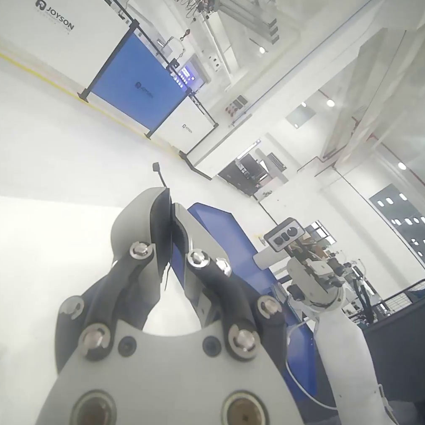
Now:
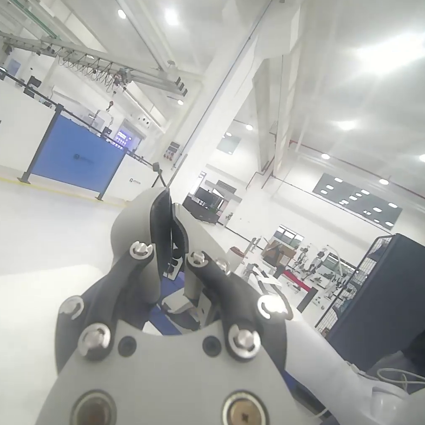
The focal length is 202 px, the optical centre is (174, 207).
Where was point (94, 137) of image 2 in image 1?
[160, 68]
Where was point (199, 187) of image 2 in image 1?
[248, 154]
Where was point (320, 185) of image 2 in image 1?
[380, 195]
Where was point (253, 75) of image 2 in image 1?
[363, 43]
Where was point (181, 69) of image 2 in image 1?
[280, 10]
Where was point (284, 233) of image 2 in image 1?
[317, 230]
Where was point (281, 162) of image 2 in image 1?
[349, 154]
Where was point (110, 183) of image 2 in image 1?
[163, 123]
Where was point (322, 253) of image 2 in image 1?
[349, 264]
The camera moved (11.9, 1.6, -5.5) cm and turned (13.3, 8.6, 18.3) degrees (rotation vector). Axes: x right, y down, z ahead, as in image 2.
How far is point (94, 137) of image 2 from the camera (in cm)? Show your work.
In image 1: (160, 68)
Lens distortion: small
Corrected for the turn = (160, 68) rotated by (-13.3, -8.6, -18.3) degrees = (100, 139)
Disparity in x = 100 − 94 = 6 px, too small to triangulate
Depth by eye ≈ 327.7 cm
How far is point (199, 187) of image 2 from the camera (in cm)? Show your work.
In image 1: (248, 154)
Lens distortion: small
Corrected for the turn = (248, 154) rotated by (-13.3, -8.6, -18.3) degrees = (202, 188)
Disparity in x = 202 − 199 = 3 px, too small to triangulate
Depth by eye ≈ 705.2 cm
